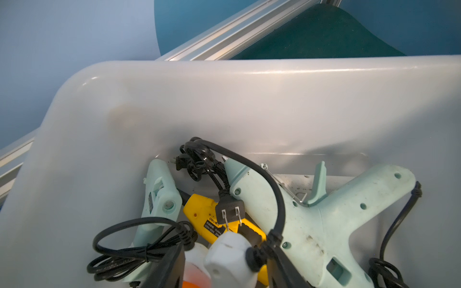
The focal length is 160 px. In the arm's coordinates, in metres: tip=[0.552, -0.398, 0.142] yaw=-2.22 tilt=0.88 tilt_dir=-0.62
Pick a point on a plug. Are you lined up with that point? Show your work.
Plug: at (229, 208)
Where the gripper would land, going straight down: (227, 247)
Offset right in the picture ≈ 0.001 m
Offset up in the picture ≈ 0.026 m
Picture right, in the arm's axes = (cos(yaw), sin(yaw)) = (cos(-2.22), sin(-2.22)) = (-0.605, -0.797)
Picture up, in the arm's axes = (-sin(yaw), cos(yaw)) = (0.797, -0.605)
Move = offset right × picture right + offset up × picture up = 0.001 × (-0.605, -0.797) + 0.026 × (0.797, -0.605) = (0.020, -0.017) m
Target = tip + move = (0.552, -0.398) + (0.020, -0.017) = (0.572, -0.415) m
Length of the move = √(0.020² + (-0.017)²) = 0.026 m
Lined up (within 0.02 m)? 0.026 ≥ 0.02, so no
